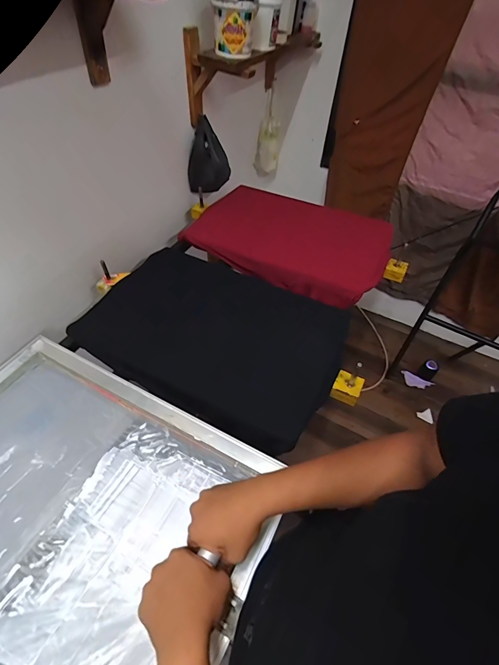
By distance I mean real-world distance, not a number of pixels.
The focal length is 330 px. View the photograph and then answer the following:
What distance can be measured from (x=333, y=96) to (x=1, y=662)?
179.1cm

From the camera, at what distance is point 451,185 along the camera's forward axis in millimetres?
1514

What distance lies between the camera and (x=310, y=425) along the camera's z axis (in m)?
1.57

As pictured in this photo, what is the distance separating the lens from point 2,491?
0.59 metres

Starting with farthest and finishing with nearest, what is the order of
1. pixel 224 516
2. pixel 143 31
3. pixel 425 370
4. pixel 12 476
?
pixel 425 370 > pixel 143 31 > pixel 12 476 > pixel 224 516

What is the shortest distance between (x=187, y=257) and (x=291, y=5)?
891 mm

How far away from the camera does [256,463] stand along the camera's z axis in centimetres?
62.2

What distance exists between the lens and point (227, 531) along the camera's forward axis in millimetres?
433

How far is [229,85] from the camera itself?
4.358ft

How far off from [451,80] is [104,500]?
1591 mm

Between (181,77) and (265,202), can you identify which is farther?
(265,202)

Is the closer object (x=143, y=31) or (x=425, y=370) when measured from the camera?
(x=143, y=31)

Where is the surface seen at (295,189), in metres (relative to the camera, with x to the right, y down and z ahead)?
(0.232, -0.727, 1.692)

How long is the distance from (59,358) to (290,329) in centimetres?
61.1

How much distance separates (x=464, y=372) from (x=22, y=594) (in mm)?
2053

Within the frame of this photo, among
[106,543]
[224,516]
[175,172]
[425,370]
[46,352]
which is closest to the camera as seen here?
[224,516]

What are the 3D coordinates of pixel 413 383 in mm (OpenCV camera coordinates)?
(870, 270, 1772)

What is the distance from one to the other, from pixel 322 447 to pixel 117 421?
109.1 centimetres

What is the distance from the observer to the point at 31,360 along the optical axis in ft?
2.51

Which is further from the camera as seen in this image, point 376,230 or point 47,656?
point 376,230

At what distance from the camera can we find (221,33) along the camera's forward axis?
891 millimetres

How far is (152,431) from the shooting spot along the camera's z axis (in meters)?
0.68

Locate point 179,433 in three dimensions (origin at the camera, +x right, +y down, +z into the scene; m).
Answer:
(-0.141, 0.202, 0.669)
